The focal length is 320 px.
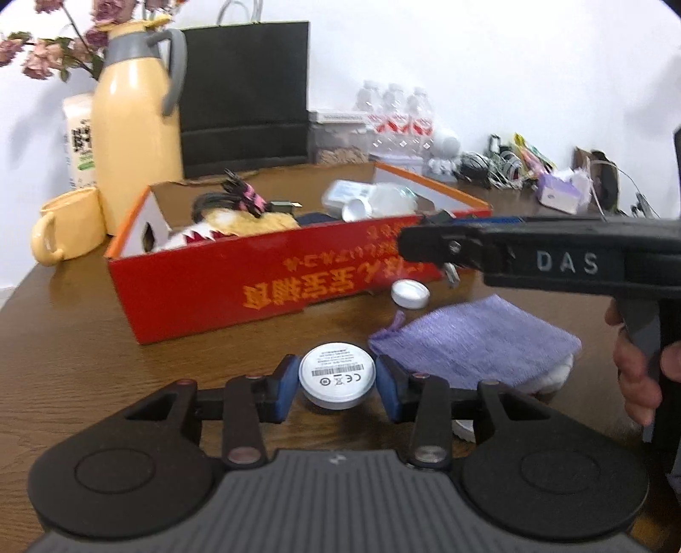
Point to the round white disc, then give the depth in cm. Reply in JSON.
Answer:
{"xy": [337, 375], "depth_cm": 13.4}

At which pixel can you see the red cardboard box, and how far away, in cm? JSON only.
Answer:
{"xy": [273, 281], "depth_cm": 21.7}

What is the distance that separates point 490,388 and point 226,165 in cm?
54.9

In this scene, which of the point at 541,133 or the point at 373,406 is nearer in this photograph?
the point at 373,406

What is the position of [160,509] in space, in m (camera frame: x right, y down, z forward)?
(-0.031, 0.040, 0.039)

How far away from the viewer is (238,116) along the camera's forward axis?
48.3 centimetres

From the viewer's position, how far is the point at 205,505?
4.4cm

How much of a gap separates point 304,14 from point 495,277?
2.303 ft

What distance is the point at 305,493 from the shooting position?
49 millimetres

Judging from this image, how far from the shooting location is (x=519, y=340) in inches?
7.62

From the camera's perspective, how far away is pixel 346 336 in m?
0.223

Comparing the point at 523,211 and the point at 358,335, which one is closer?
the point at 358,335

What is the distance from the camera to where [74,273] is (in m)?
0.287

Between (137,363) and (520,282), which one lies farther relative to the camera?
(137,363)

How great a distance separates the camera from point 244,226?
0.264 m

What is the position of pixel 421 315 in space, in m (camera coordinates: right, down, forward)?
(0.065, 0.025, 0.247)

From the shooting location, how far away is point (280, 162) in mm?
541

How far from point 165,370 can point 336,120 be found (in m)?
0.472

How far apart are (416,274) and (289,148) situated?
383 mm

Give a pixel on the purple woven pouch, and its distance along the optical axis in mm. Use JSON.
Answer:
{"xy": [473, 345], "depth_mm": 191}
